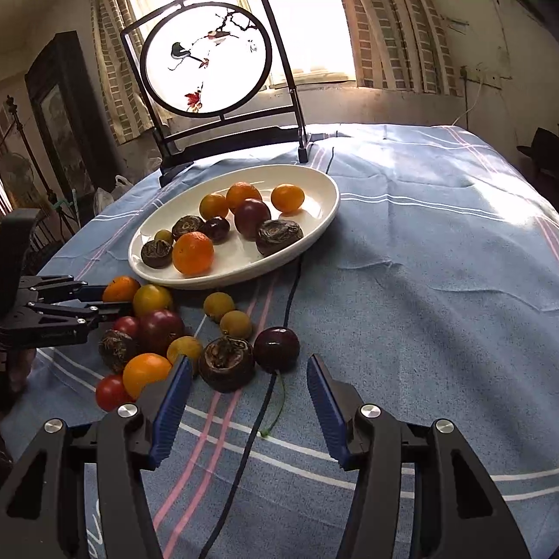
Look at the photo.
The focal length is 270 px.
Input: Which of the two, the white oval plate @ [266, 177] or the cloth @ [443, 293], is further from the camera?
Output: the white oval plate
Input: What does the dark cherry @ [276, 346] measure across? Use cm.
Output: about 2.9 cm
Input: From the dark cherry @ [276, 346], how far is the cloth @ [443, 293]? Use cm.
Output: about 13.8 cm
